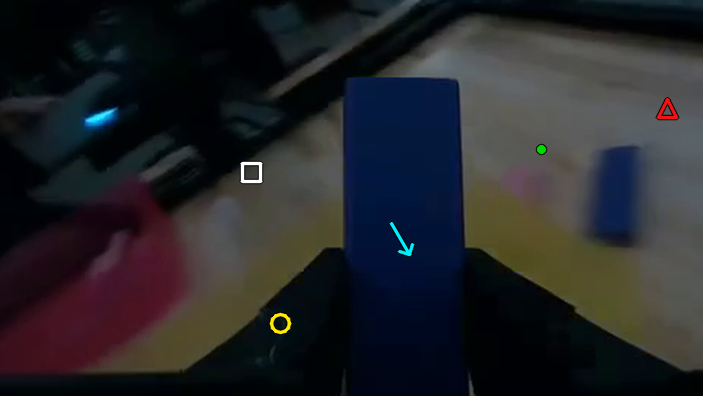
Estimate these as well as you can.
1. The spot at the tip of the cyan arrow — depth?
Roughly 94 mm
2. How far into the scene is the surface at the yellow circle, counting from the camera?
Roughly 70 mm
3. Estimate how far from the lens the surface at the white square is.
Roughly 568 mm
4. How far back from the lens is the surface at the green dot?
Roughly 373 mm
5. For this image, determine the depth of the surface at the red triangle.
Roughly 346 mm
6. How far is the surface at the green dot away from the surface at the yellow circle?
Roughly 345 mm
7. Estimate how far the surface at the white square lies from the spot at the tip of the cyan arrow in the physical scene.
Roughly 492 mm
